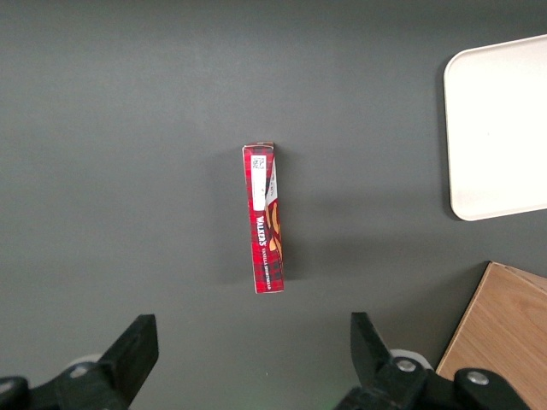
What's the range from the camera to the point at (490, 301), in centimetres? About 53.8 centimetres from the camera.
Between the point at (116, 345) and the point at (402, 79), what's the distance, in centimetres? I'd say 52.0 centimetres.
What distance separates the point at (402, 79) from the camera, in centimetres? 50.2 centimetres.
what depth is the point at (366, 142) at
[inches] Maybe 20.7 inches.
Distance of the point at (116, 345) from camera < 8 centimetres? nope
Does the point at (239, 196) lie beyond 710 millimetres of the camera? nope
